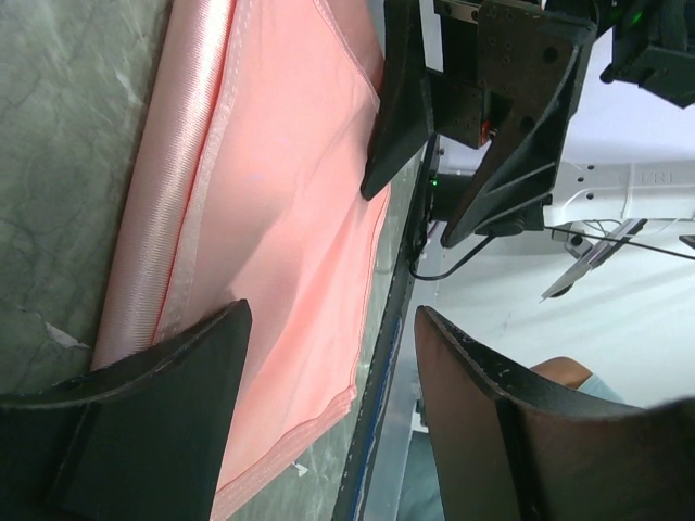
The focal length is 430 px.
In this image, the cloth at column 247, row 208 sits on the gripper's left.
The forward offset of the cloth at column 247, row 208 from the gripper's fingertips along the approach axis is 0.031 m.
